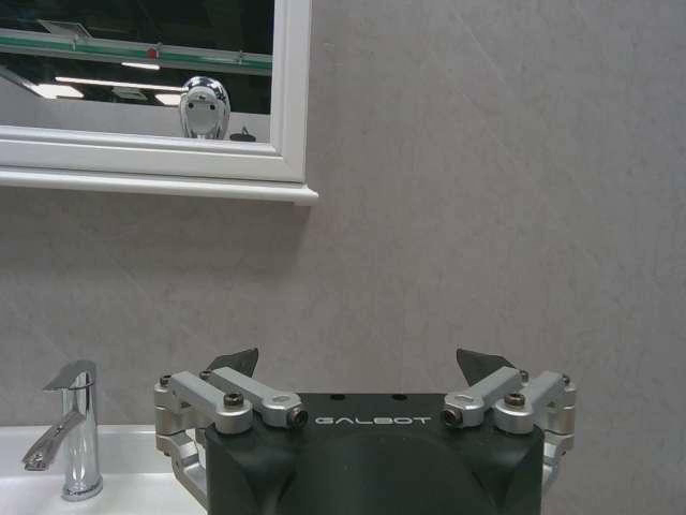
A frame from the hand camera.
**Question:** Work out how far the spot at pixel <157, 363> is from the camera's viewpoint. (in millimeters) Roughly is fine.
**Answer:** Around 658 mm

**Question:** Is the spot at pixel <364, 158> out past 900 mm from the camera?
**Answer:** No

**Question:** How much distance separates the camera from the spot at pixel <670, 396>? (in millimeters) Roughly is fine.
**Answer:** Around 762 mm

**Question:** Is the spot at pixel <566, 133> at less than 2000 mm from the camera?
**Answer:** Yes

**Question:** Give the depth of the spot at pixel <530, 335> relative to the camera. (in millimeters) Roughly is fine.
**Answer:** Around 720 mm

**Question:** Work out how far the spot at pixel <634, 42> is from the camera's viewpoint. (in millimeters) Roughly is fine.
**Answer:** Around 679 mm

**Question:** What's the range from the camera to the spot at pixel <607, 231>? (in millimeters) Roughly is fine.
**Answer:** Around 711 mm

